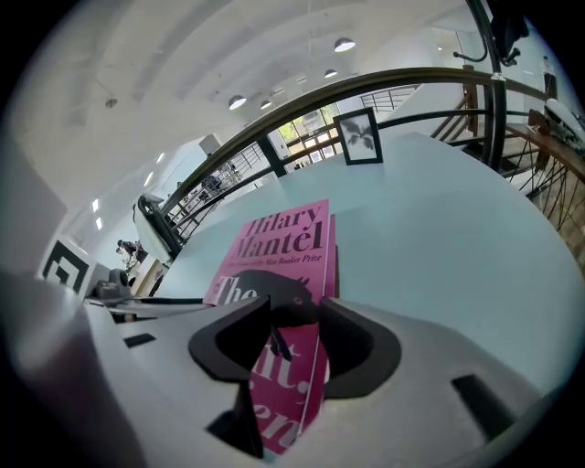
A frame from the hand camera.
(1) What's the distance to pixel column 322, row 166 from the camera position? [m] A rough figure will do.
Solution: 0.48 metres
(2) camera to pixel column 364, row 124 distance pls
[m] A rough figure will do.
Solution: 0.28 metres
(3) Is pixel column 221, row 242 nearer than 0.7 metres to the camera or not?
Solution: yes
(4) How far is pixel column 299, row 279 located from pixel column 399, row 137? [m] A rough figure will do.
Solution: 0.61 metres
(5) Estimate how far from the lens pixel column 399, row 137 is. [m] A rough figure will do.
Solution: 0.39 metres
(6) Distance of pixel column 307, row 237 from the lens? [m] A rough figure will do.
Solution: 0.14 metres
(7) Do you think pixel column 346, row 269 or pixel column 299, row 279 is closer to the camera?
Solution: pixel column 299, row 279
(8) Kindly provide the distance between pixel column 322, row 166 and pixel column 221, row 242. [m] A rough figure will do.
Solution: 0.45 metres
